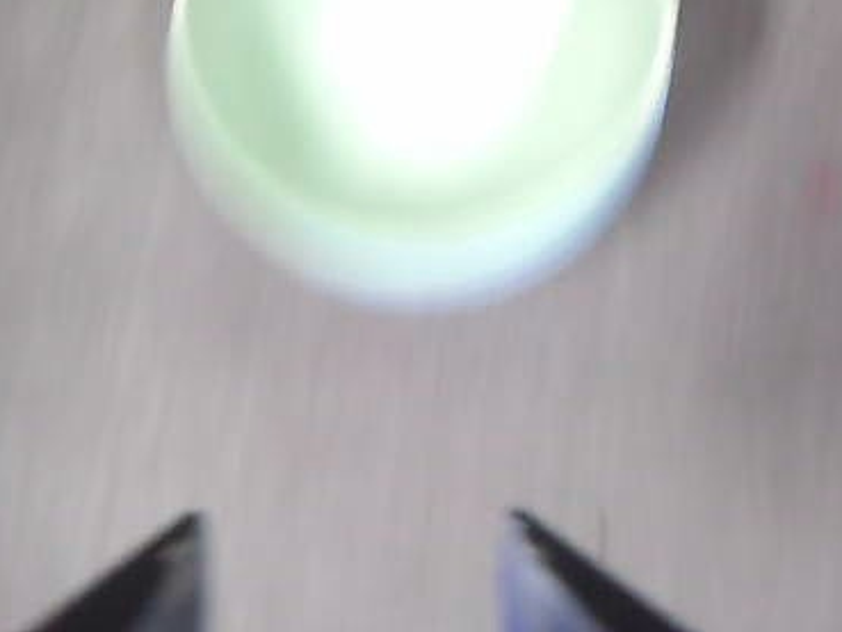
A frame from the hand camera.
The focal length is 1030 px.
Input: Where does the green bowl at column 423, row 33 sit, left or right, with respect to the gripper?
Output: I'd say right.
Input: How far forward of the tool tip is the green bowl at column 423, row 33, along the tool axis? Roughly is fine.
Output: Around 24 cm to go.
